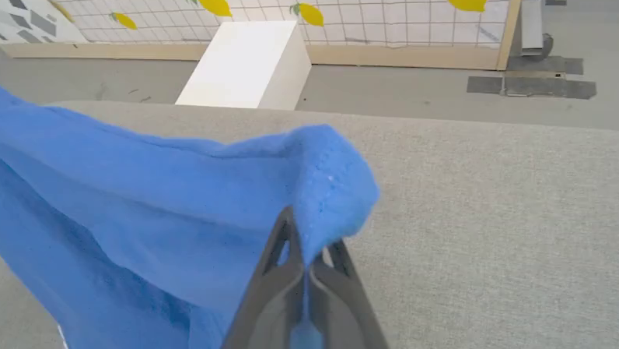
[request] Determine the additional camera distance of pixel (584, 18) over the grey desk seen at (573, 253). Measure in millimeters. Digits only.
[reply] 580
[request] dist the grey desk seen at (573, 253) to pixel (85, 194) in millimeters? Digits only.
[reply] 354
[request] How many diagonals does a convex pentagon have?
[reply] Five diagonals
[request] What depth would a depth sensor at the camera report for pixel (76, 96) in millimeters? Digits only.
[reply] 1316
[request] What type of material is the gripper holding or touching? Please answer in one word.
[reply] Fabric
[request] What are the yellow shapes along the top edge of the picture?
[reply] Lemon-like decorations with green leaves
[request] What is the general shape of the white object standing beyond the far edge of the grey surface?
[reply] A rectangular box
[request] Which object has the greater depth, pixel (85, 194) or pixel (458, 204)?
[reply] pixel (458, 204)
